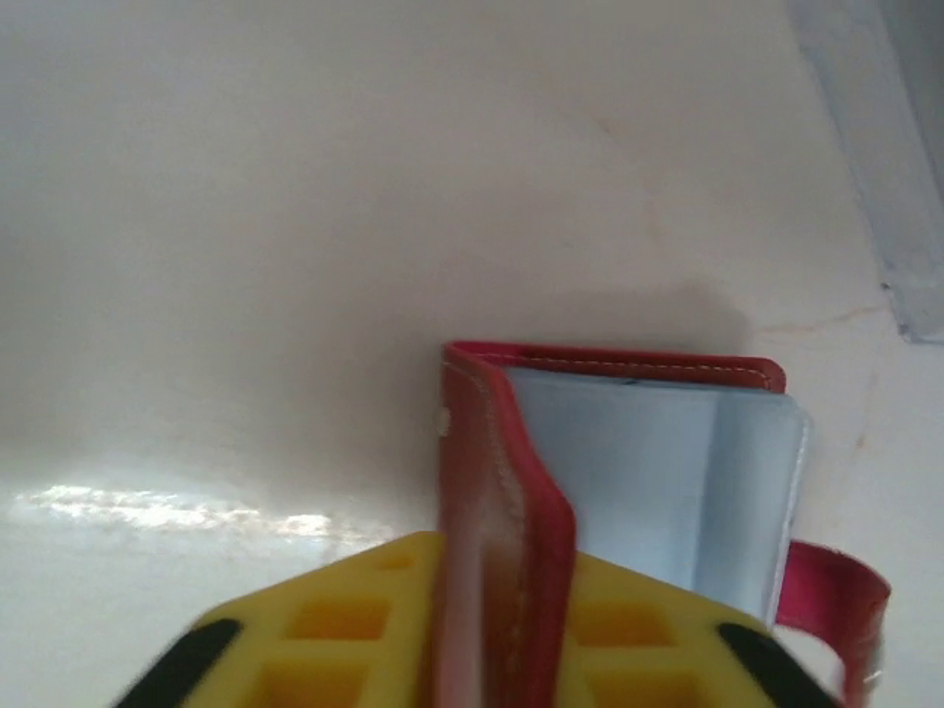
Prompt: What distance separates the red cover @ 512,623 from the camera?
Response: The red cover @ 512,623 sits about 2.7 in away.

